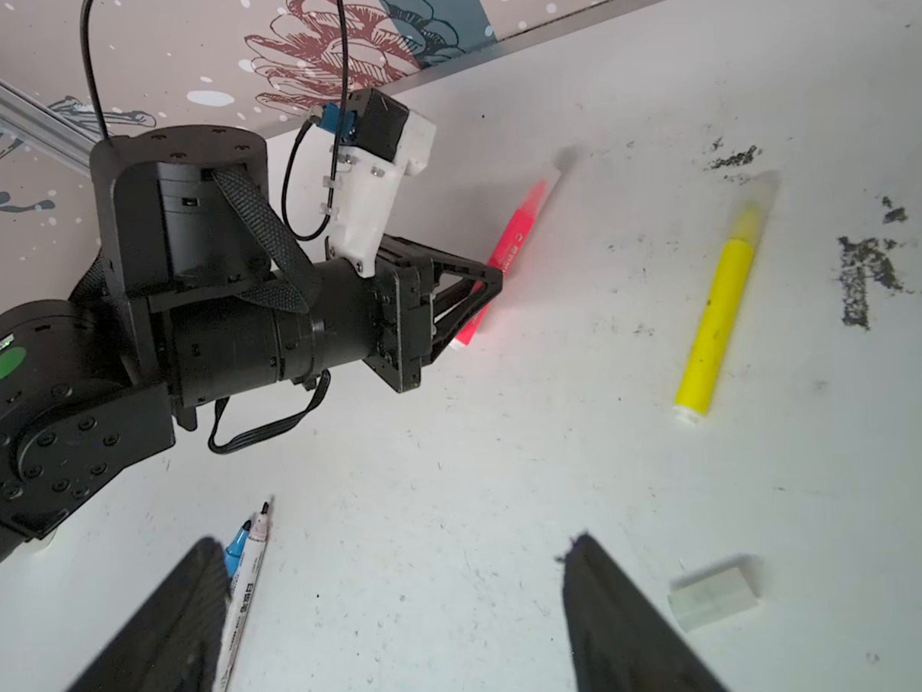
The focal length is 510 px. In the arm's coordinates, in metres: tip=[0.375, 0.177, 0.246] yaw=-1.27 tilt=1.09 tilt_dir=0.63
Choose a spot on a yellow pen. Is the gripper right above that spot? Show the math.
Yellow pen: pixel (698, 381)
Where the gripper would land: (634, 585)
Error right in the picture ≈ 0.054 m
Error up in the picture ≈ 0.088 m
Picture right, in the arm's axes = (cos(yaw), sin(yaw)) = (cos(-1.27), sin(-1.27)) = (0.296, -0.955)
Picture up, in the arm's axes = (-sin(yaw), cos(yaw)) = (0.955, 0.296)
Move = error right × picture right + error up × picture up = 0.054 × (0.296, -0.955) + 0.088 × (0.955, 0.296) = (0.100, -0.026) m
New position = tip + move = (0.375, 0.177) + (0.100, -0.026) = (0.475, 0.151) m
Length of the move = √(0.100² + (-0.026)²) = 0.103 m
Lined up (within 0.02 m)? 0.103 ≥ 0.02, so no
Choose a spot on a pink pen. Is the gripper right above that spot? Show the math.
Pink pen: pixel (521, 223)
Where the gripper would land: (634, 585)
Error right in the picture ≈ -0.025 m
Error up in the picture ≈ 0.209 m
Picture right, in the arm's axes = (cos(yaw), sin(yaw)) = (cos(-1.27), sin(-1.27)) = (0.296, -0.955)
Picture up, in the arm's axes = (-sin(yaw), cos(yaw)) = (0.955, 0.296)
Move = error right × picture right + error up × picture up = -0.025 × (0.296, -0.955) + 0.209 × (0.955, 0.296) = (0.192, 0.086) m
New position = tip + move = (0.375, 0.177) + (0.192, 0.086) = (0.567, 0.263) m
Length of the move = √(0.192² + 0.086²) = 0.210 m
Lined up (within 0.02 m)? 0.210 ≥ 0.02, so no
